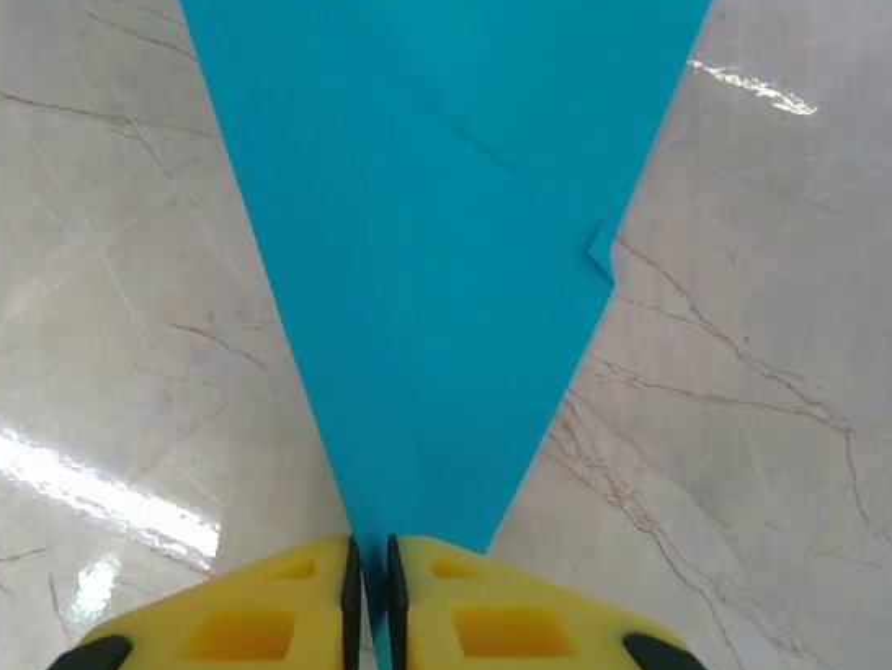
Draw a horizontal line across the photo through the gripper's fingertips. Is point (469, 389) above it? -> Yes.
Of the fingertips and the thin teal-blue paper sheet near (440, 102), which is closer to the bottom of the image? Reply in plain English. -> The fingertips are nearer the bottom of the image than the thin teal-blue paper sheet near (440, 102).
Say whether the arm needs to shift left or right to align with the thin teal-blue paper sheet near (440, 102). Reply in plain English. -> Measured against the claw, the thin teal-blue paper sheet near (440, 102) lies right.
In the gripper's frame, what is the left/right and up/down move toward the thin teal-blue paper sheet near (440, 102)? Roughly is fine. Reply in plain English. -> The alignment correction needed for the thin teal-blue paper sheet near (440, 102) in the gripper frame is 1 centimeter right and 6 centimeters up.
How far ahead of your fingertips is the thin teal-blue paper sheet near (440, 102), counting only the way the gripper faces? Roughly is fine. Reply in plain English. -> The gripper's remaining advance to be level with the thin teal-blue paper sheet near (440, 102) is 5 centimeters.
